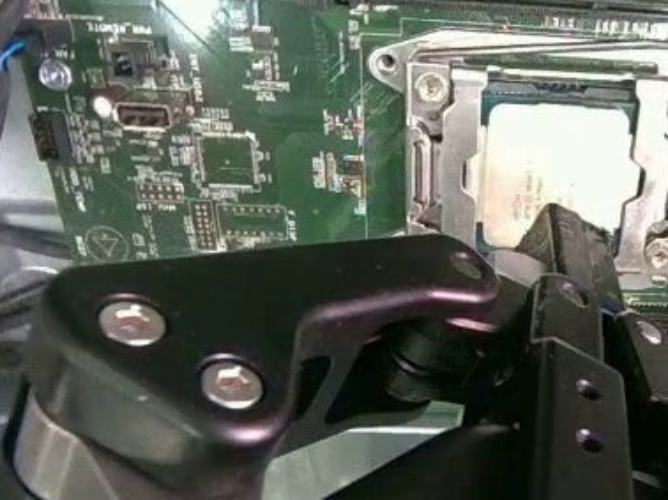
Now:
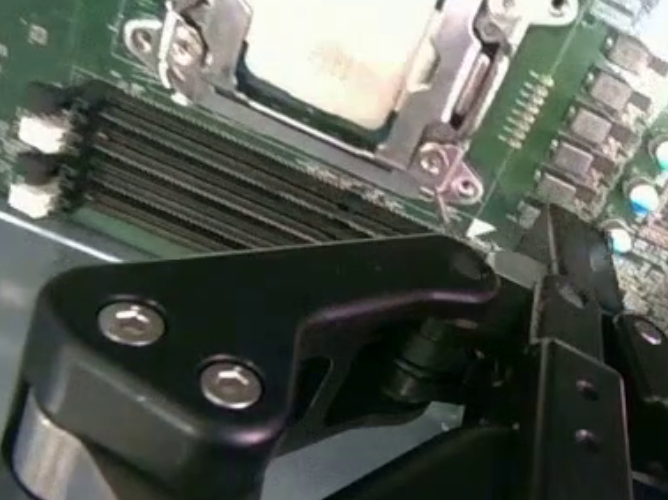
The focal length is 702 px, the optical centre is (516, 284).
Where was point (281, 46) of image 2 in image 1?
[510, 215]
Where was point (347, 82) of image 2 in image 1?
hidden
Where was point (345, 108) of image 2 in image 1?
hidden
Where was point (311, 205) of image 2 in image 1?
hidden
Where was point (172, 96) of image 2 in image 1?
hidden
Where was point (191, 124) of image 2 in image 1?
hidden
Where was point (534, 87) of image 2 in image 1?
out of view
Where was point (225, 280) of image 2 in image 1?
on the gripper
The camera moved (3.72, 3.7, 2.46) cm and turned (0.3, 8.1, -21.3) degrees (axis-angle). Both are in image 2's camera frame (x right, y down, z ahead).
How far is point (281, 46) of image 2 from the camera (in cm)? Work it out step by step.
Match in image 1: (510, 215)
Lens distortion: small
Without the rotation = (510, 215) rotated by (-0.3, -8.1, 21.3) degrees = (437, 202)
Parallax in x = 437 - 281 = 156 px
Pixels from centre = 437 - 516 = -79 px
Depth = (focal length · move right - pixels from centre · move ahead) / parallax = (702 · 3.72 - (-79) · 2.46) / 156 = (2611.44 - (-194.34)) / 156 = 2805.78 / 156 = 18.0 cm
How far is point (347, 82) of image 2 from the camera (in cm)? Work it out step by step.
Match in image 1: hidden, so can't triangulate
Depth ≈ 18.3 cm
